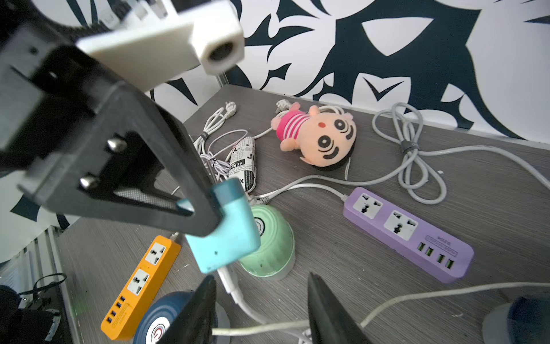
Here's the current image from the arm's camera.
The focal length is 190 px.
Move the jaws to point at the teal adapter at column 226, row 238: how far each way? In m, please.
left by 0.023 meters and up by 0.006 meters

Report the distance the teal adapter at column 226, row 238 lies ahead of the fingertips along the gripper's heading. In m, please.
0.022 meters

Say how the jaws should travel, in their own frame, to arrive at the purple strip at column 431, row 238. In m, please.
right by 0.226 meters, down by 0.103 meters and forward by 0.137 meters

